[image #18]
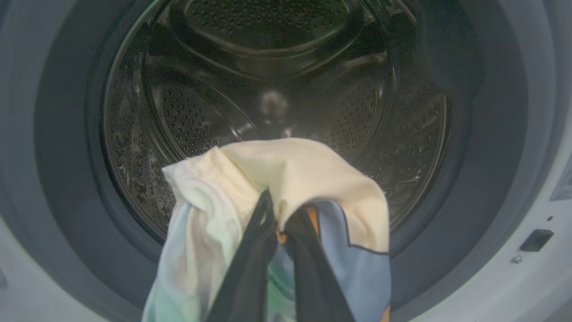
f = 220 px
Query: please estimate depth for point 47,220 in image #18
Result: about 0.114 metres
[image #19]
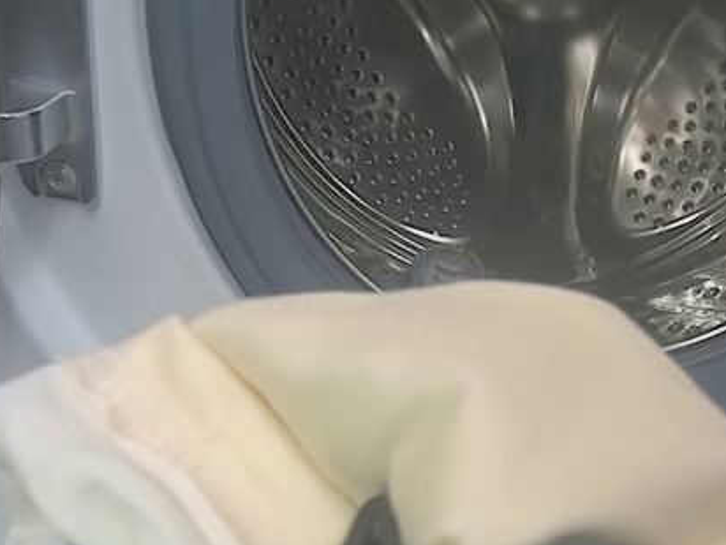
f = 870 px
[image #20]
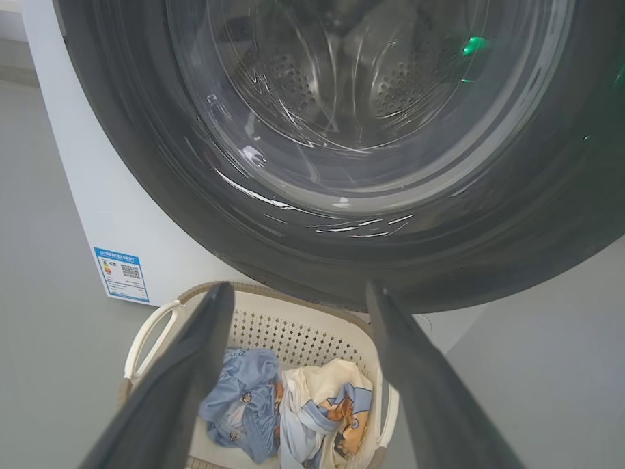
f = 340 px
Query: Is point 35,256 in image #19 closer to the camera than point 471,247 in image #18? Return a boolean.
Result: false
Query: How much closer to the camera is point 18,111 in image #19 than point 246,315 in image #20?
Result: 0.209 metres
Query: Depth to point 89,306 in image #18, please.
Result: about 0.130 metres
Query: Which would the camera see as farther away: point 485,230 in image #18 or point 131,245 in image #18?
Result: point 131,245 in image #18
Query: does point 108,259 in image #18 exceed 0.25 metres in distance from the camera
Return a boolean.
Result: false
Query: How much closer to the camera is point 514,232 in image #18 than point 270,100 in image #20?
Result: 0.231 metres
